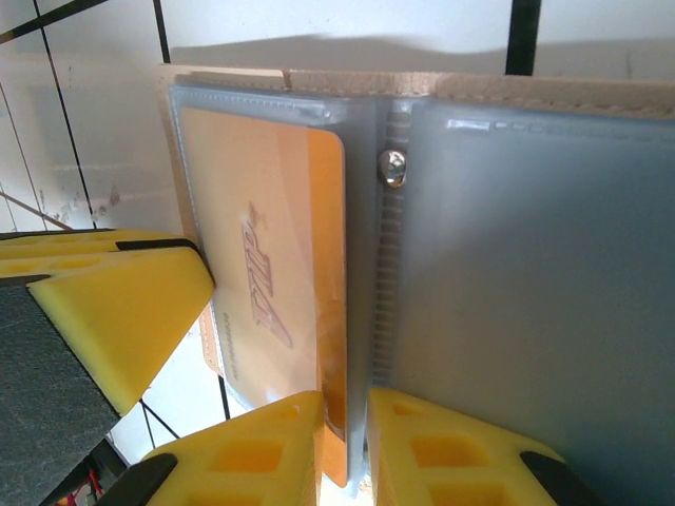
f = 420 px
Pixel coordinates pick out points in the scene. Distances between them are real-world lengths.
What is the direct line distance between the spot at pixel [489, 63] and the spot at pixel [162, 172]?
11.3 cm.
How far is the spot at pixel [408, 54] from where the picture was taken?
6.9 cm.
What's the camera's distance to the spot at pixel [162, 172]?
14.0 cm.
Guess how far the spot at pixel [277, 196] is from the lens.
8.2 cm.
